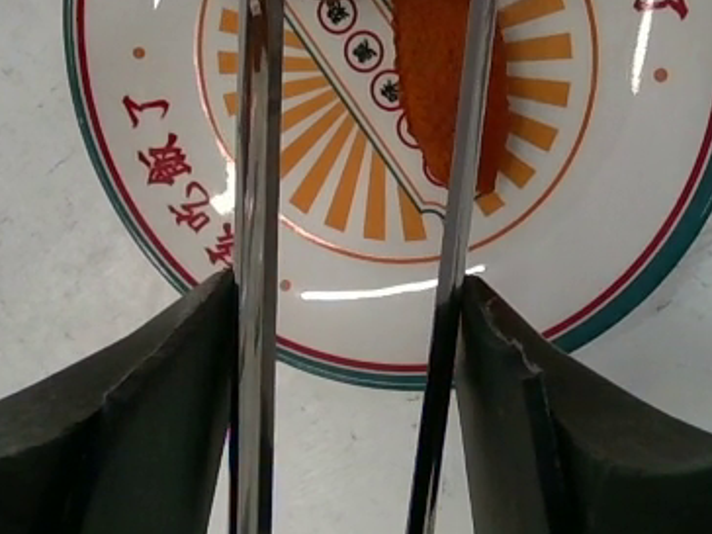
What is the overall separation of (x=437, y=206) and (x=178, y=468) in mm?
149

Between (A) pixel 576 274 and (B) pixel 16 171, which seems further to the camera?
(B) pixel 16 171

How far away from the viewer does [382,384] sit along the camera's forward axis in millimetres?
244

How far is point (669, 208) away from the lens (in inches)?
7.95

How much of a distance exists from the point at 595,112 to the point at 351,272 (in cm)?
9.2

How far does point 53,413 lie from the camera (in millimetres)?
84

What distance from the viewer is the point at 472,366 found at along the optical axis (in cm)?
12.4

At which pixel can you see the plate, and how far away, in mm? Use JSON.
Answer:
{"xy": [126, 120], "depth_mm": 250}

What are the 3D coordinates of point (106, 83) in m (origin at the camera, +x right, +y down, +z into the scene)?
(-0.081, -0.060, 0.246)

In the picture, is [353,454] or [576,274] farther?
[353,454]

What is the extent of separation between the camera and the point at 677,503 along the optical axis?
0.04 m

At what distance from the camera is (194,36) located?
0.24 m

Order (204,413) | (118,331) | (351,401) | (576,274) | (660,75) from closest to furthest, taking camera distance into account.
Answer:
(204,413), (660,75), (576,274), (351,401), (118,331)

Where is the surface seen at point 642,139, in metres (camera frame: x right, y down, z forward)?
(0.078, -0.035, 0.205)

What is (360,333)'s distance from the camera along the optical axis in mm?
249

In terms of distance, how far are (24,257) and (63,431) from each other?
0.25 meters

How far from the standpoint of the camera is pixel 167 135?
253mm
